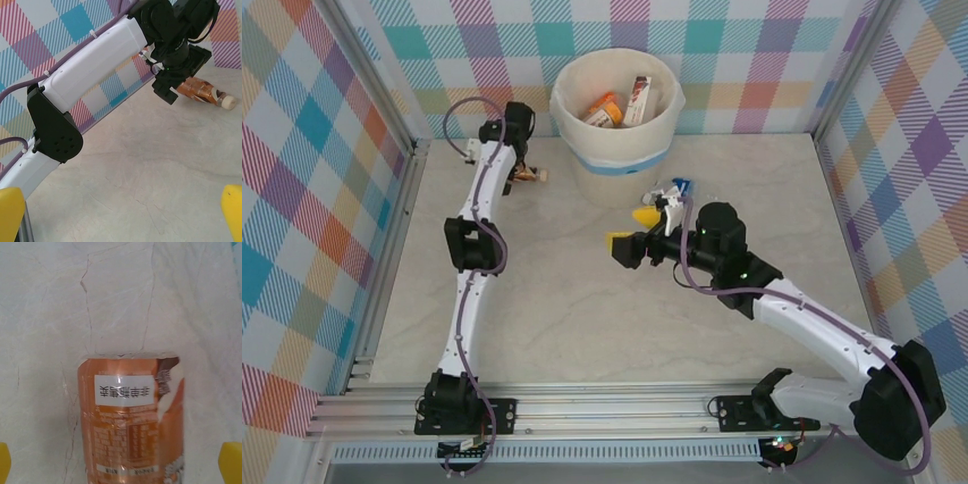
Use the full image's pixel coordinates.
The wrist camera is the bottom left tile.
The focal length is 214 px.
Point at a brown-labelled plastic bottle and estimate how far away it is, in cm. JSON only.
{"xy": [129, 433], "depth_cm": 9.7}
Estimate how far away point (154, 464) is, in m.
0.101
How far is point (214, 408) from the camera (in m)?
0.189
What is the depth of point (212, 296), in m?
0.195
